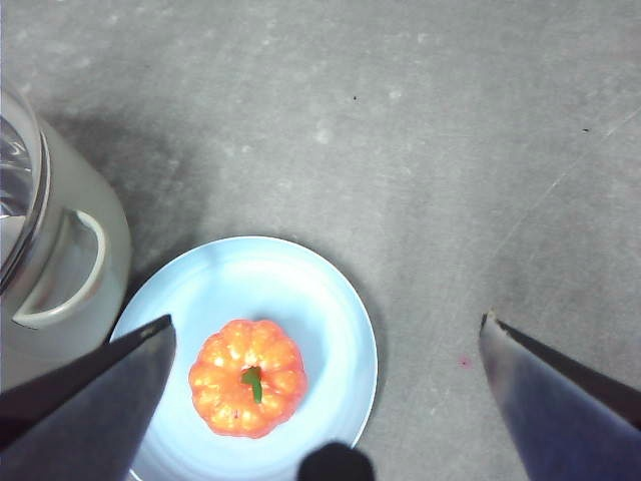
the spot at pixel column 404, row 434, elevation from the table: 0.000 m
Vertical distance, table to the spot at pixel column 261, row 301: 0.000 m
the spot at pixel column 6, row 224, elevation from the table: 0.020 m
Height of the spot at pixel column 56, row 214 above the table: 0.125 m
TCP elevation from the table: 0.228 m
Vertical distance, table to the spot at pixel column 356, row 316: 0.017 m
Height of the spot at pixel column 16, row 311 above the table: 0.121 m
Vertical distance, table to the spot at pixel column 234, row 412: 0.057 m
